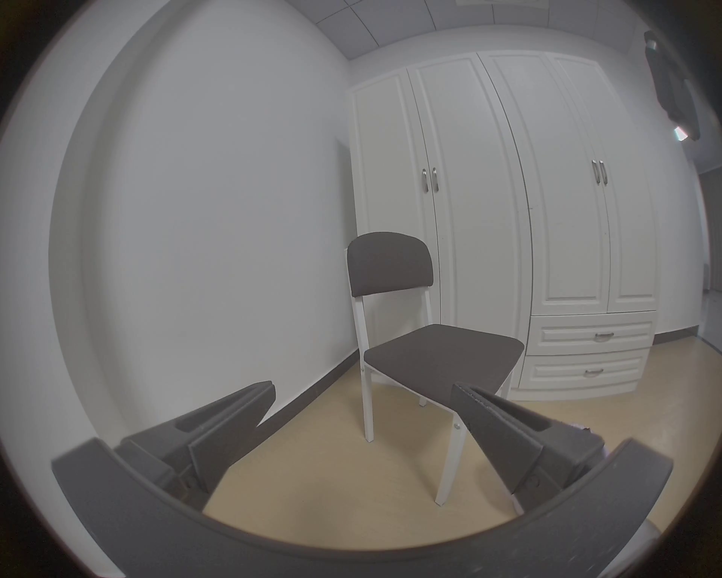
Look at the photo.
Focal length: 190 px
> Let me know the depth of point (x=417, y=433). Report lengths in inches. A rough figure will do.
27 inches.
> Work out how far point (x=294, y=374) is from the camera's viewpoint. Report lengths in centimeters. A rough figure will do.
87 centimeters.
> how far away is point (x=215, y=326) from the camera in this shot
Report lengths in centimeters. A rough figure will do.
57 centimeters.
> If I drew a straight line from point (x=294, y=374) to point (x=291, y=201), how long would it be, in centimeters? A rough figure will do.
84 centimeters.
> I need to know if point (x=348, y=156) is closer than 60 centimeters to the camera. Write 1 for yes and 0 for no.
0
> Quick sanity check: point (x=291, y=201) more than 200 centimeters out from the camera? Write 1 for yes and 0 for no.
0
